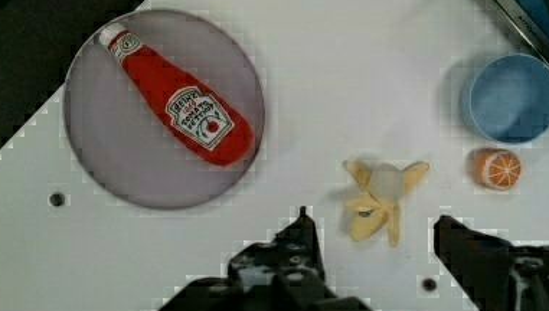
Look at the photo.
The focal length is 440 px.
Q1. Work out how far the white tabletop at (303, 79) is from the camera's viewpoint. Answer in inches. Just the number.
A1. 21.9

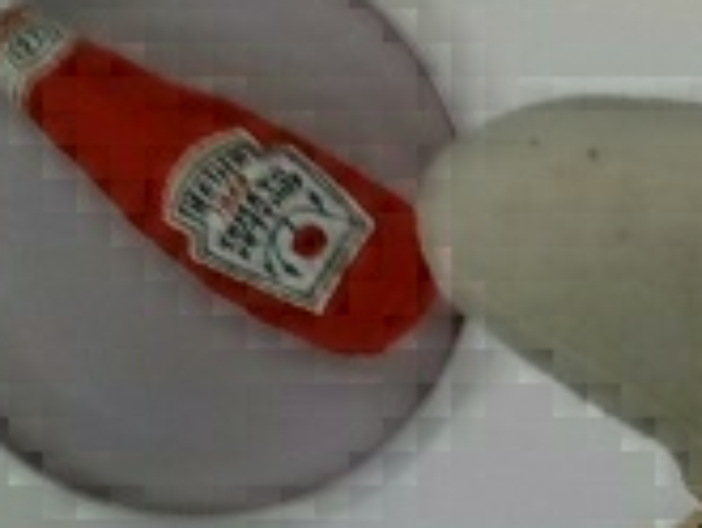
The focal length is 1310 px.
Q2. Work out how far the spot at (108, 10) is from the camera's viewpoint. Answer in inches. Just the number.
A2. 21.0

